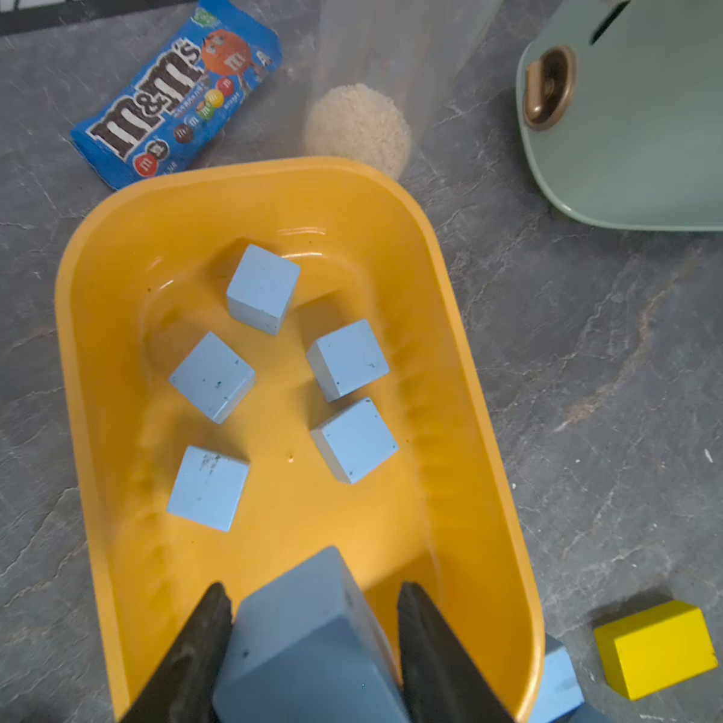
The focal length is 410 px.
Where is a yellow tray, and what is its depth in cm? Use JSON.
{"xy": [424, 523], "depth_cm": 22.6}
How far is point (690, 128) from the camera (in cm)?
19.2
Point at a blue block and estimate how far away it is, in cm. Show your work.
Pixel: (347, 363)
Edges: (334, 332), (359, 387)
Size in pixels = sqrt((359 - 334)**2 + (387 - 332)**2) = 60 px
True size ~ 2.9 cm
Depth = focal length * true size / size in pixels = 410 * 2.9 / 60 = 19.8 cm
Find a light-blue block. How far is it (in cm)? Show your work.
Pixel: (211, 378)
Edges: (188, 355), (240, 400)
Size in pixels = sqrt((240 - 188)**2 + (400 - 355)**2) = 69 px
True size ~ 3.2 cm
Depth = focal length * true size / size in pixels = 410 * 3.2 / 69 = 19.0 cm
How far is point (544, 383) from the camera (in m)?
0.258
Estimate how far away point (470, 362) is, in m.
0.179
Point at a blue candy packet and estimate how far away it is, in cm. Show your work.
Pixel: (147, 134)
Edges: (148, 66), (216, 132)
Size in pixels = sqrt((216 - 148)**2 + (132 - 66)**2) = 95 px
True size ~ 5.4 cm
Depth = focal length * true size / size in pixels = 410 * 5.4 / 95 = 23.3 cm
